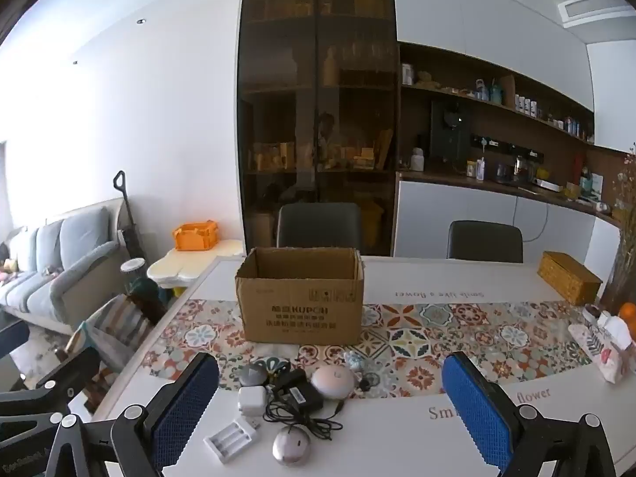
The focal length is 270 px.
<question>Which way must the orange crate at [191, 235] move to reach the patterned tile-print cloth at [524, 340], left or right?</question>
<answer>Right</answer>
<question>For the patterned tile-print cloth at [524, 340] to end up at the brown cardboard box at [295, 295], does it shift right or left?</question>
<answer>Left</answer>
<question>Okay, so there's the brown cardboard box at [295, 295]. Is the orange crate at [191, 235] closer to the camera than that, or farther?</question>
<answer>Farther</answer>
